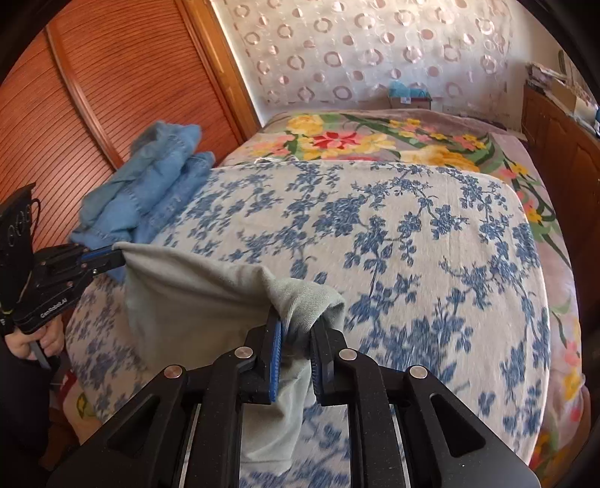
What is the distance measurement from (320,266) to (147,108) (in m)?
1.023

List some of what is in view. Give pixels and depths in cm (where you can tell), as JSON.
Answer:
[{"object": "wooden slatted doors", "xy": [113, 94]}, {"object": "blue-flowered cover", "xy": [394, 233], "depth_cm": 21.6}, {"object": "pants", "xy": [195, 300], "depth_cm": 15.6}, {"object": "bright floral blanket", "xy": [375, 139], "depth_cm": 87.3}]

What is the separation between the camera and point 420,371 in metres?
0.064

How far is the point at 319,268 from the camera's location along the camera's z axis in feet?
0.710

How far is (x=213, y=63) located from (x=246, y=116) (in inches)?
42.20

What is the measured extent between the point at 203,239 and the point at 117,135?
789 millimetres

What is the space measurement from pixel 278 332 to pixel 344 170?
0.878ft

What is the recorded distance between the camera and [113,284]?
0.303m

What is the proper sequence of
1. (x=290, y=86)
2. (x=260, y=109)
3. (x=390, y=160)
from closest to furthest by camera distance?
(x=390, y=160), (x=290, y=86), (x=260, y=109)

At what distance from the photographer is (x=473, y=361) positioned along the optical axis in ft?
0.388

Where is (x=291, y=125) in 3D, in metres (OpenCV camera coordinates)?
(-0.014, -0.670, 1.126)

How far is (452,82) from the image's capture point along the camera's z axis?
1.069m

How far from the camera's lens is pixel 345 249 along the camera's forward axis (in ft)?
0.726

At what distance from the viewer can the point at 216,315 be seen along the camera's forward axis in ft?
0.488

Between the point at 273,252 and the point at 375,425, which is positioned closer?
the point at 375,425

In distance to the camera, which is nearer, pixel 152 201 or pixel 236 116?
pixel 152 201

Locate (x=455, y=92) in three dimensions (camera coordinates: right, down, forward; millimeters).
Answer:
(1228, -1187, 1112)

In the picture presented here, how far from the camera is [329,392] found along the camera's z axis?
0.064m
